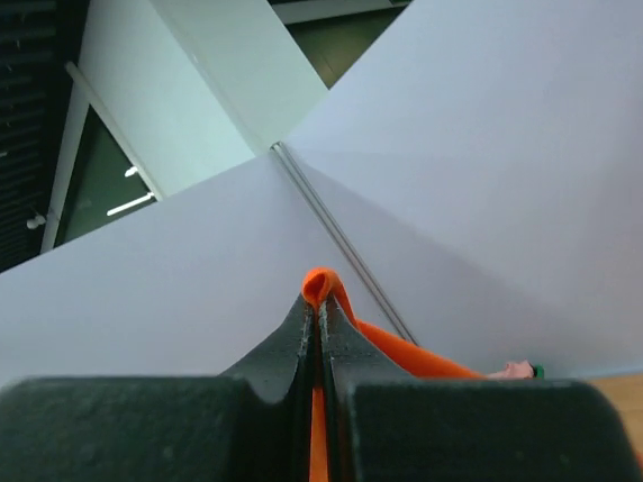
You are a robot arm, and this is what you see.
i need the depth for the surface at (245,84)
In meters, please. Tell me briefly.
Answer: The surface at (245,84) has a depth from the camera of 1.702 m.
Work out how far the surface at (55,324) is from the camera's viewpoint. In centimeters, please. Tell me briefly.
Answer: The surface at (55,324) lies at roughly 90.9 cm from the camera.
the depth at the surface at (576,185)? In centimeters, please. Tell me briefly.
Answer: The depth of the surface at (576,185) is 86.7 cm.
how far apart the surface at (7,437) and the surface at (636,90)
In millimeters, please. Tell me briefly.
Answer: Measured point to point, the surface at (7,437) and the surface at (636,90) are 946 mm apart.
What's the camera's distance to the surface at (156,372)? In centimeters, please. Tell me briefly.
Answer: The distance between the lens and the surface at (156,372) is 98.4 cm.
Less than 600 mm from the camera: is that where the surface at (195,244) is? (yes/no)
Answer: no
